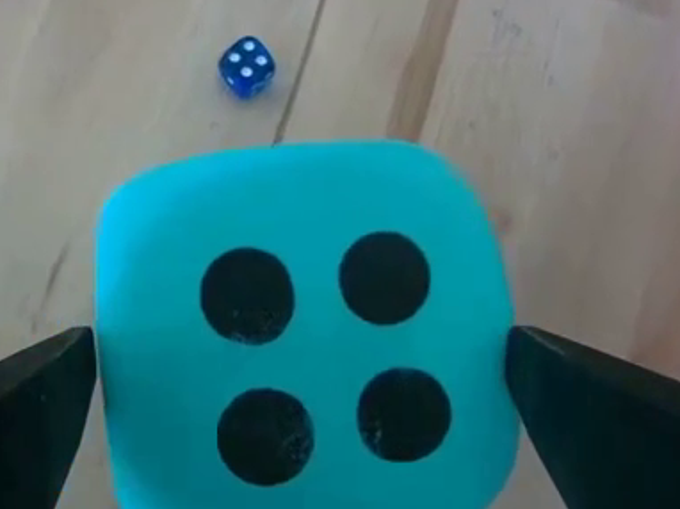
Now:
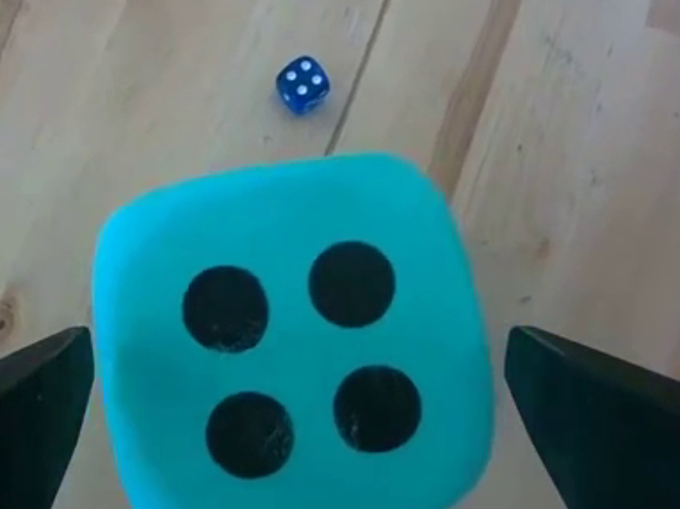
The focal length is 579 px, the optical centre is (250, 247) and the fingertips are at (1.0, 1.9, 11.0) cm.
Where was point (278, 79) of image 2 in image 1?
[221, 62]
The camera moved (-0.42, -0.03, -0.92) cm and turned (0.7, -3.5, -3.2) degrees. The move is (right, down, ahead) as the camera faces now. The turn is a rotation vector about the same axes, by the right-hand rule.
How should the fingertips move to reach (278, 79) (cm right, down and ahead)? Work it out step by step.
In image 1: (221, 62)
Lens distortion: small, but there's too little parallax to triangulate reliably
Depth ≈ 18.9 cm
Right of the camera = (x - centre x) * depth / focal length = (278 - 250) * 18.9 / 579 = 0.9 cm
Down from the camera = (y - centre y) * depth / focal length = (79 - 247) * 18.9 / 579 = -5.5 cm
From the fingertips = (right, down, depth) - fingertips = (0.9, -5.5, 18.9) - (1.0, 1.9, 11.0) = (-0.1, -7.4, 7.9) cm
Is that point where the fingertips would close? no
